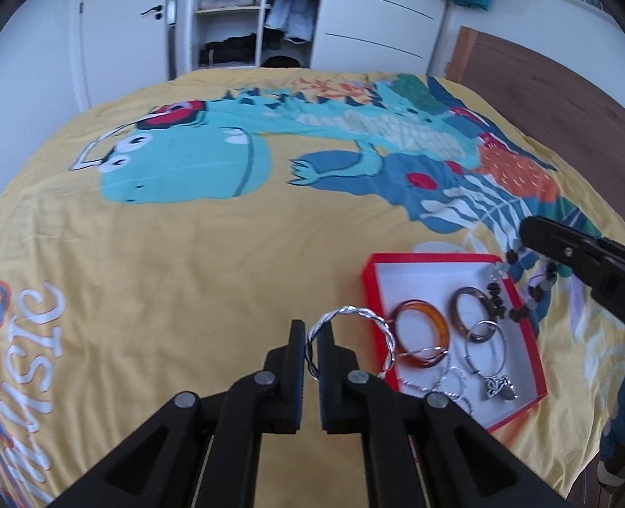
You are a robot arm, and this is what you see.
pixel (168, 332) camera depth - 21.4 centimetres
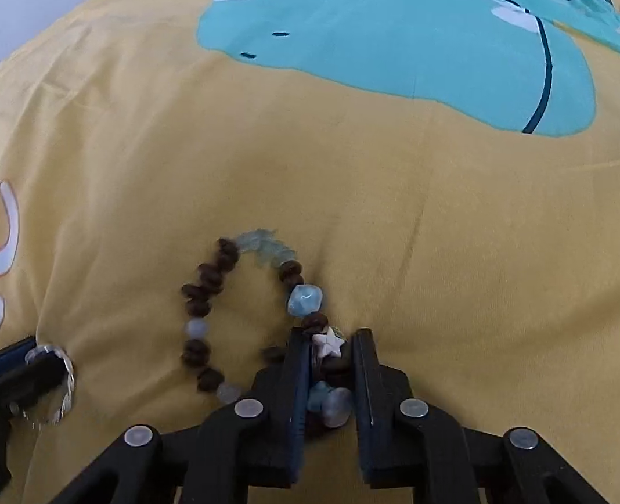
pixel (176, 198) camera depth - 14.4 centimetres
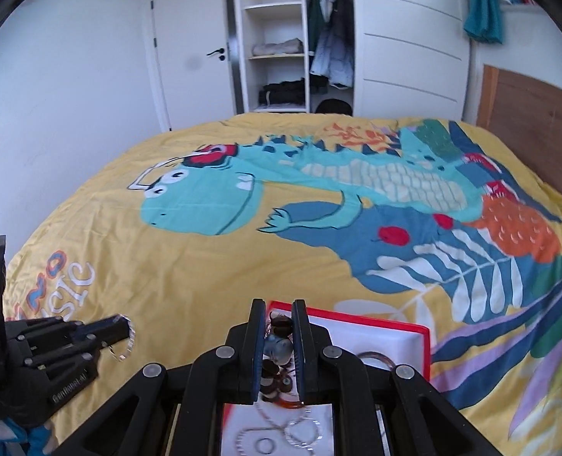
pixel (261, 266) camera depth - 36.5 centimetres
